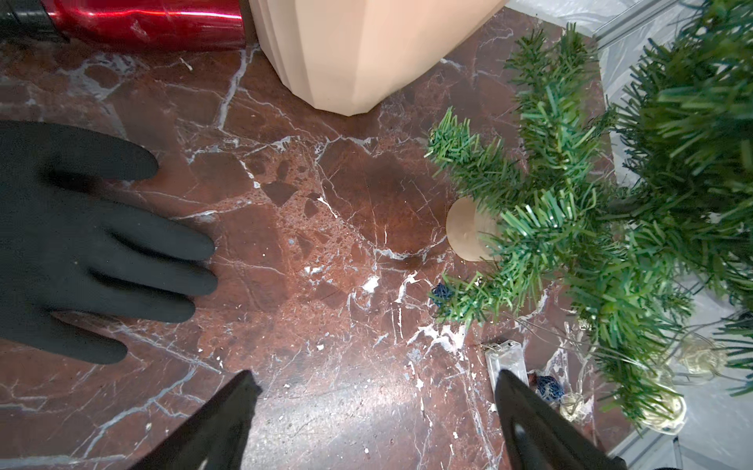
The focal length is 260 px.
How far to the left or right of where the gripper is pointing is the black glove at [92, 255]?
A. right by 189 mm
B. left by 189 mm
B. left by 189 mm

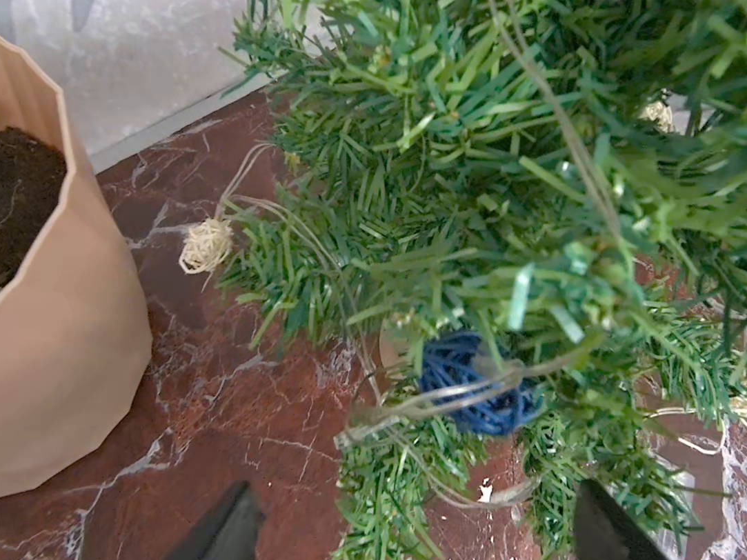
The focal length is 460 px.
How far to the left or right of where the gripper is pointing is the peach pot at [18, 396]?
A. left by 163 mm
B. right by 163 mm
A. left by 163 mm

